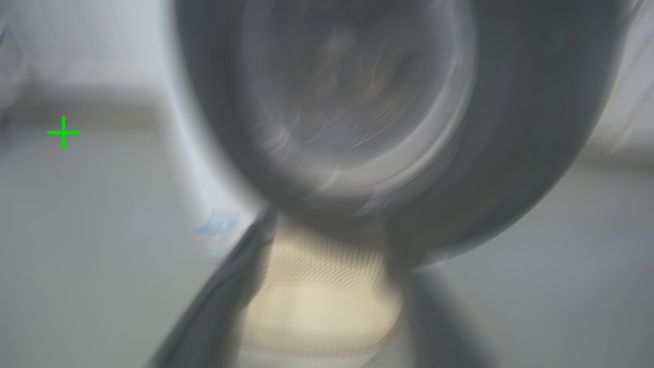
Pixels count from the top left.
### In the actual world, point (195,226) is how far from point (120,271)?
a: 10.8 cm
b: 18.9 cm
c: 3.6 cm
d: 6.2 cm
b

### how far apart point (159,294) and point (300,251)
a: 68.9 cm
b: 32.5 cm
b

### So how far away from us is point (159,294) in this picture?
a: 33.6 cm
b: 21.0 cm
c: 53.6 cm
c

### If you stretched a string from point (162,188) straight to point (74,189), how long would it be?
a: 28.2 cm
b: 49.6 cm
a

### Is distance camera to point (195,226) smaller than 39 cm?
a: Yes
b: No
b

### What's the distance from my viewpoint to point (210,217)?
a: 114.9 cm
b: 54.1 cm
b

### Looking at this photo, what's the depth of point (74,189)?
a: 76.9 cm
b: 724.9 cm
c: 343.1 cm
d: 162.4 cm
a

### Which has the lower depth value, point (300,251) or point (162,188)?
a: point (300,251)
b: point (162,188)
a

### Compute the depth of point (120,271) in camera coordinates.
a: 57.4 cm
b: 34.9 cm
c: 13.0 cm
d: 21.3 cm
a

